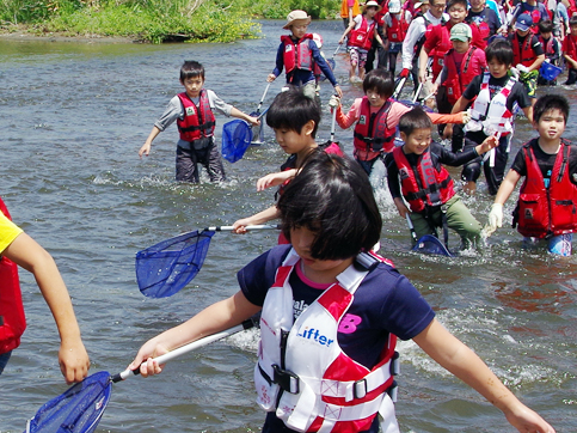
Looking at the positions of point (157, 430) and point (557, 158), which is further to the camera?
point (557, 158)

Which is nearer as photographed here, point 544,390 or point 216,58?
point 544,390

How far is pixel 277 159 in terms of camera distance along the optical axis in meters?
13.7

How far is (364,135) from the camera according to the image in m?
8.56

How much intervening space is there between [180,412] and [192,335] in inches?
94.2

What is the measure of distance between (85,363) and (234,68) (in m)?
22.7

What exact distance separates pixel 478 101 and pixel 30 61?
66.5ft

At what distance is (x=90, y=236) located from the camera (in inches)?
382

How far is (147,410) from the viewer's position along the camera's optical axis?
18.9 feet

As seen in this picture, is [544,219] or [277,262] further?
[544,219]

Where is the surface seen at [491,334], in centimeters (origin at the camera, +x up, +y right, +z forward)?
(-80, 138, 693)

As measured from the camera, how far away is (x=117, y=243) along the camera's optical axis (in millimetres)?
9468

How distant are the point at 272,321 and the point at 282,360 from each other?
130mm

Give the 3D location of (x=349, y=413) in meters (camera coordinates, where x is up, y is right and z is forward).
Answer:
(-0.63, 0.20, 3.25)

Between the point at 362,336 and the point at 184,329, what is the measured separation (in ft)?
2.09

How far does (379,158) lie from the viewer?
8.51 m

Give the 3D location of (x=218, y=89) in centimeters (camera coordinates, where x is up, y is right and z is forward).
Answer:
(271, -151, 2166)

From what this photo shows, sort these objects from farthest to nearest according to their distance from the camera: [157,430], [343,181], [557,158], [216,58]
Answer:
1. [216,58]
2. [557,158]
3. [157,430]
4. [343,181]

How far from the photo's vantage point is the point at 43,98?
66.2ft

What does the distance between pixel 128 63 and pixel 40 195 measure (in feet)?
54.1

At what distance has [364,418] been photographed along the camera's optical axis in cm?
328

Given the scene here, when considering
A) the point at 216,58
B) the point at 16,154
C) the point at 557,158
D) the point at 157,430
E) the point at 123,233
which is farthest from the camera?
the point at 216,58

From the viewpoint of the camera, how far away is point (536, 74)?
1591 cm
